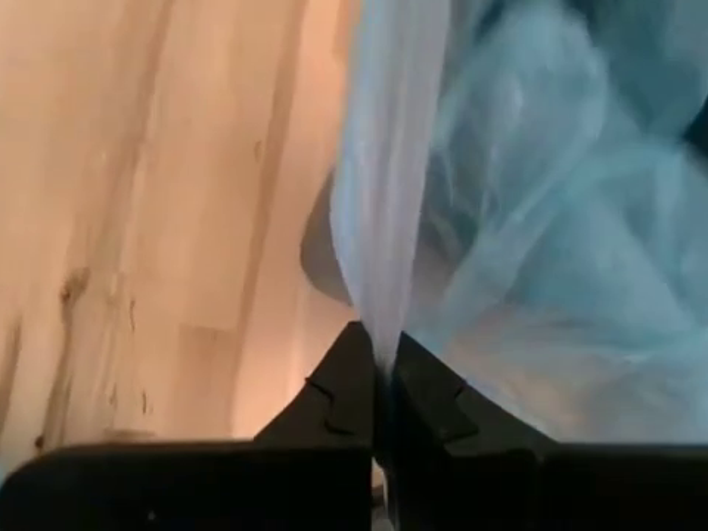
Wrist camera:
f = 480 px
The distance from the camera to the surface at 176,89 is 0.371 meters.
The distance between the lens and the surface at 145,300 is 0.353 meters.
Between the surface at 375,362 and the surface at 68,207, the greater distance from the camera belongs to the surface at 68,207.
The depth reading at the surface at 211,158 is 0.374 meters.
